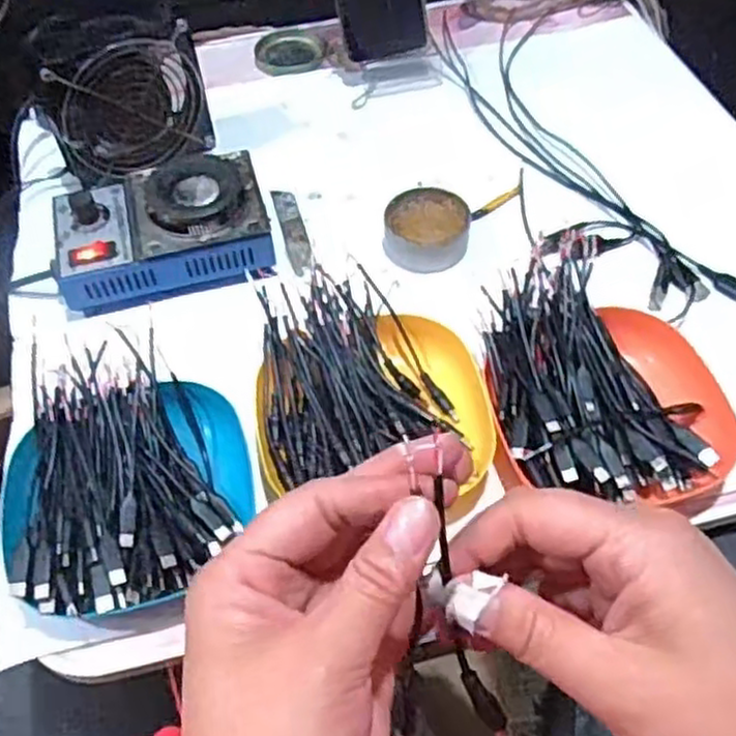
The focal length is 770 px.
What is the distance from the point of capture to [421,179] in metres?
0.625

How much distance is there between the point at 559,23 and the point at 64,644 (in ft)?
2.229

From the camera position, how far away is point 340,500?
246 millimetres

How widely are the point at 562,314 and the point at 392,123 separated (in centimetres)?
27.4

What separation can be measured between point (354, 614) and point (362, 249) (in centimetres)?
39.6

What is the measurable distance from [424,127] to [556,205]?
141 mm

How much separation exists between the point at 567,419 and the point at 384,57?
0.411m

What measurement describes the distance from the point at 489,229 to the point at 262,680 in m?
0.437

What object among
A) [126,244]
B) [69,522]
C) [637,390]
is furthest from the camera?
[126,244]

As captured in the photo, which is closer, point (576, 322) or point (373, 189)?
point (576, 322)

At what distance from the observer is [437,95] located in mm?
685

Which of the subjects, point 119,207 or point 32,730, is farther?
point 119,207

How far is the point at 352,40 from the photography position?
2.247ft

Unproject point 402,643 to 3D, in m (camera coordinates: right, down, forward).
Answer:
(0.012, 0.097, 0.271)

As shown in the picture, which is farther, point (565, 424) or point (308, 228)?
point (308, 228)

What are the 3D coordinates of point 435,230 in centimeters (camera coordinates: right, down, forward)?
(4.9, -9.9, 55.6)

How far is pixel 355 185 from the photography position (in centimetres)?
62.7

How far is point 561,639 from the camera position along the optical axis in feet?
0.769

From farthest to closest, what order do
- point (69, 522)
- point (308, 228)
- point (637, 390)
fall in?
point (308, 228) → point (637, 390) → point (69, 522)

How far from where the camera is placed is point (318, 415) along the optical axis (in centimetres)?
46.8

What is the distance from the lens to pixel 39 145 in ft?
2.187

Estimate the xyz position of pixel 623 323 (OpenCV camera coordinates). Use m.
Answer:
(0.167, -0.029, 0.502)

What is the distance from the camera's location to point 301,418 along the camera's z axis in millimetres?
470
